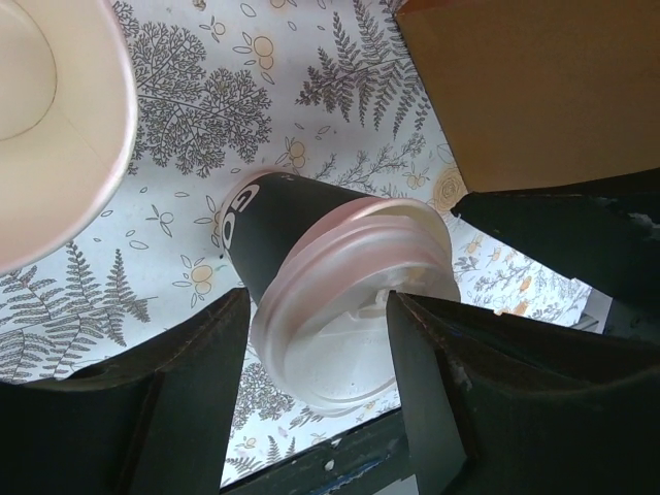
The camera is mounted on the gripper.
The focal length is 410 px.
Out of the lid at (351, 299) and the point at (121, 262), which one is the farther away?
Farther: the point at (121, 262)

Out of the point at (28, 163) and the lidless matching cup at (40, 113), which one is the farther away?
Farther: the lidless matching cup at (40, 113)

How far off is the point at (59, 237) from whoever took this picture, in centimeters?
About 9.7cm from the camera.

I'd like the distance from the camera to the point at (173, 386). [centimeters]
Somewhere near 7.6cm.

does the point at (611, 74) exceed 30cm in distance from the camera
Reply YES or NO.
NO

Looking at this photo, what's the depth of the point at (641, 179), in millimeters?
141mm or so.

